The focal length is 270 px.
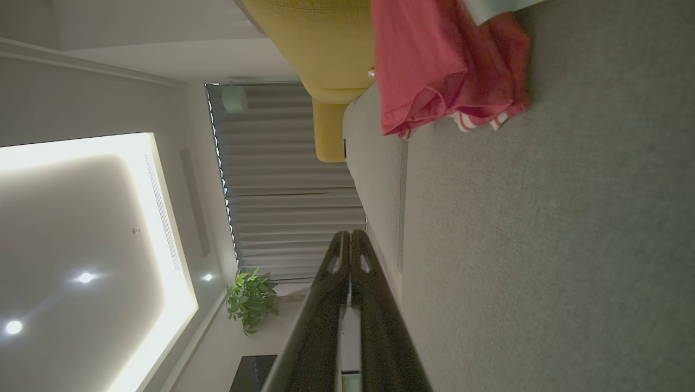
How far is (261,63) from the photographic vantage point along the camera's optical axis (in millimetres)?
2324

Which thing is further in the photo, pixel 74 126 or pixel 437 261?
pixel 74 126

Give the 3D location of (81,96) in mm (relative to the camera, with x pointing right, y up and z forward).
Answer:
(-2048, 928, 1955)

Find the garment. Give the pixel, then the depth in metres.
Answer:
(434, 70), 0.167 metres

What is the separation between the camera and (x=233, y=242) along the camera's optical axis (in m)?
4.145

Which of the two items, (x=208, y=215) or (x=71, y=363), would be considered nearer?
(x=71, y=363)

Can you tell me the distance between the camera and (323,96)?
184.2 centimetres

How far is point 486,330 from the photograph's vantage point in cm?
19.5

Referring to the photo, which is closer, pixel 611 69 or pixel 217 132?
pixel 611 69

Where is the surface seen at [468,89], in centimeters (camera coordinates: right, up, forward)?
(6.8, 7.2, 15.0)

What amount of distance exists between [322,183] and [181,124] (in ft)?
6.397

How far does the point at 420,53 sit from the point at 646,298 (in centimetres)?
17.2

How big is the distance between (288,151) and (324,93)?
2192 millimetres

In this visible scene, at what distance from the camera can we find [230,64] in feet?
7.675

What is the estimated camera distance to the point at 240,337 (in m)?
3.326

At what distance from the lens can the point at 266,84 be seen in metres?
3.447

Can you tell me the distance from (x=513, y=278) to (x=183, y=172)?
3930 millimetres

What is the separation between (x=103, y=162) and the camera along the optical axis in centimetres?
219.5
